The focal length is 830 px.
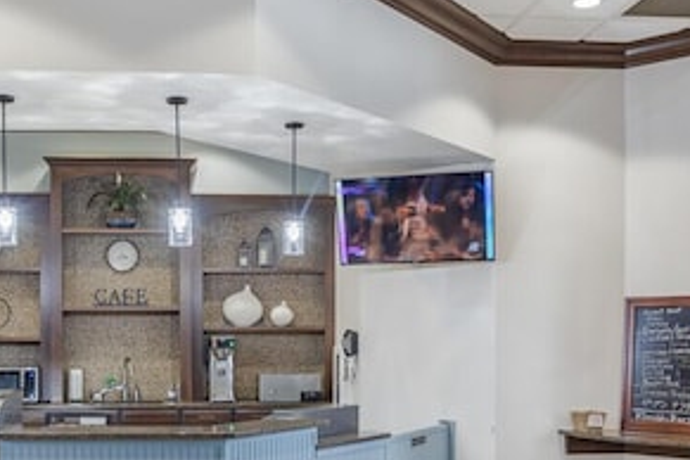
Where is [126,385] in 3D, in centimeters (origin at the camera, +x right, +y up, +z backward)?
(-185, -131, -681)

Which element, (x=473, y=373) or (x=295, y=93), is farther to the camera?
(x=473, y=373)

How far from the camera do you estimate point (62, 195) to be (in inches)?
267

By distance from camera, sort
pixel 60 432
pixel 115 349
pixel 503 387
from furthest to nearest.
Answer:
1. pixel 115 349
2. pixel 503 387
3. pixel 60 432

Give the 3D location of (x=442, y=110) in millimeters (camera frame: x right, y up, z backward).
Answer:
(576, 727, -5387)

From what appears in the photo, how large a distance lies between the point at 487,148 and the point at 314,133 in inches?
55.2

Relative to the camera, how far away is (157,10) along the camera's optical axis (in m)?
3.79

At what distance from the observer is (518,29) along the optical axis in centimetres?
586

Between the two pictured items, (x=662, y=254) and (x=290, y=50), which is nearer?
(x=290, y=50)

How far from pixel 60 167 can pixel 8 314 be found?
1345mm

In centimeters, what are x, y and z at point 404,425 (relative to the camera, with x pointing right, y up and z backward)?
(42, -142, -606)

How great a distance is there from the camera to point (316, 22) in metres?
4.29

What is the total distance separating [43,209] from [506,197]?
3669mm

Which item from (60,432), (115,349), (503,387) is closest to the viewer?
(60,432)

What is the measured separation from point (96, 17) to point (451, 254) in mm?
3010

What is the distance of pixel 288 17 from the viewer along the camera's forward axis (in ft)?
13.4

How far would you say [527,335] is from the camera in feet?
19.3

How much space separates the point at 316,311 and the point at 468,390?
1.83m

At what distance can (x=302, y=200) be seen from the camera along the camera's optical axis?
724cm

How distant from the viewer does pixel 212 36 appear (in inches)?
150

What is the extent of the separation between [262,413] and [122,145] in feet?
8.34

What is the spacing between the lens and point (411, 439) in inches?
210

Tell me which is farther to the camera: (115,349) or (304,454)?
(115,349)
